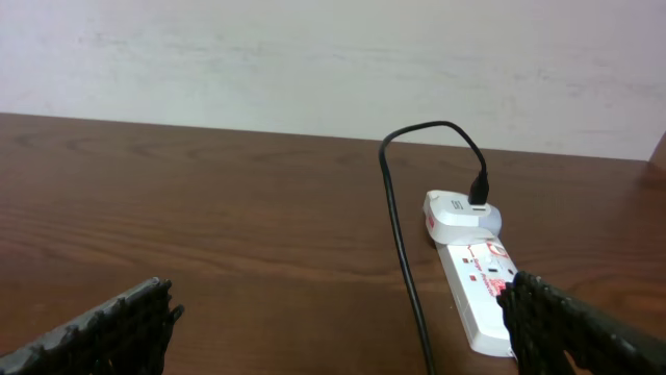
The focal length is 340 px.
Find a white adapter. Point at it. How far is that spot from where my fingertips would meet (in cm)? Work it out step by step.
Where the fingertips would meet: at (329, 310), depth ~ 9.5 cm
White adapter: at (463, 225), depth ~ 32.9 cm
Forward = object depth - fingertip depth = 32.9 - 9.5 = 23.4 cm
Right of the fingertips ~ 13.1 cm
Down from the fingertips ~ 0.4 cm
Distance = sqrt(forward**2 + right**2 + down**2) = sqrt(23.4**2 + 13.1**2 + 0.4**2) = 26.8 cm
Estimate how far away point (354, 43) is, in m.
0.528
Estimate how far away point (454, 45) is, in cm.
51.9
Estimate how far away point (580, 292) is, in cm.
31.7
